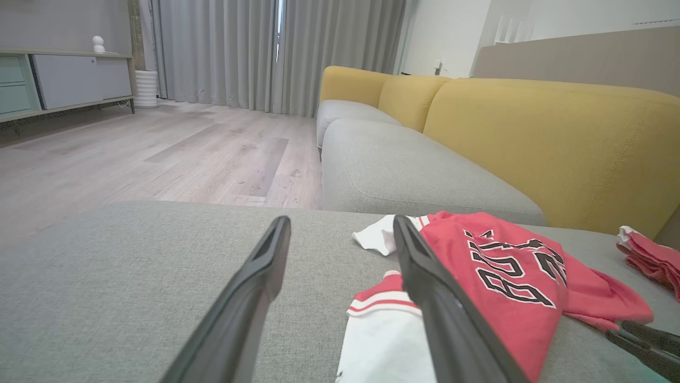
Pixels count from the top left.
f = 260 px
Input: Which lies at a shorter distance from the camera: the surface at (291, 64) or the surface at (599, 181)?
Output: the surface at (599, 181)
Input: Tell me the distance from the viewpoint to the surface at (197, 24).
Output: I'd say 2.98 m.
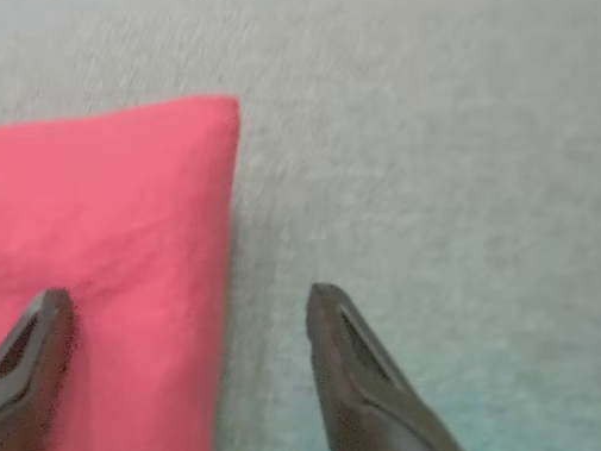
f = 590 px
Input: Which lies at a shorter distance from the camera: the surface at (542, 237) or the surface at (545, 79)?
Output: the surface at (542, 237)
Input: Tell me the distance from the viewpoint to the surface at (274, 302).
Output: I'd say 0.13 m.
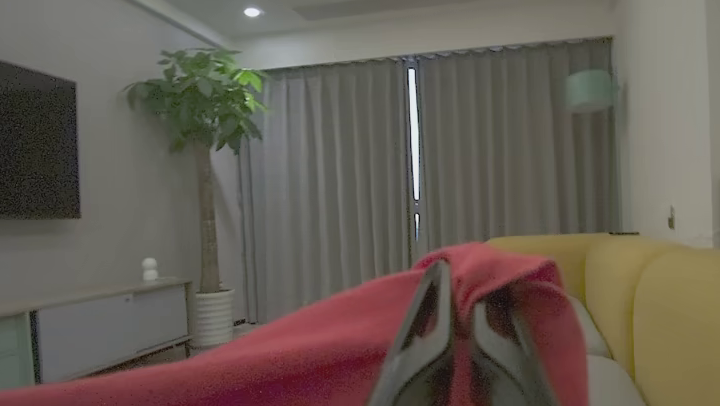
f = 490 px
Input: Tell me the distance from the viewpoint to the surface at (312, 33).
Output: I'd say 4.11 m.
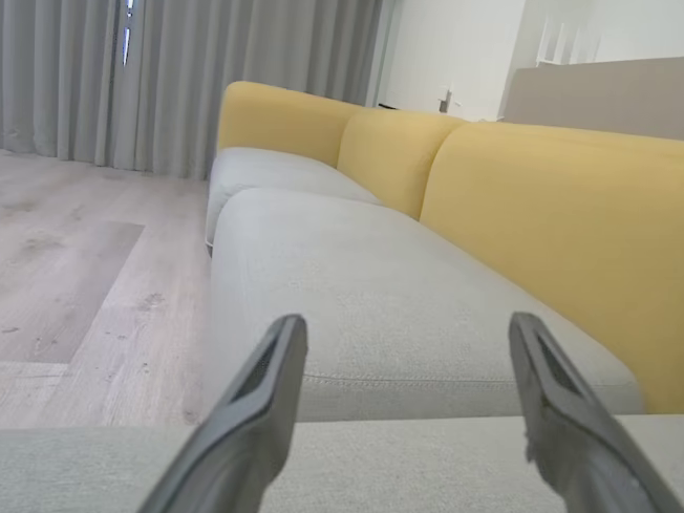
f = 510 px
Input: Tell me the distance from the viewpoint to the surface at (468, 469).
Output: I'd say 0.33 m.
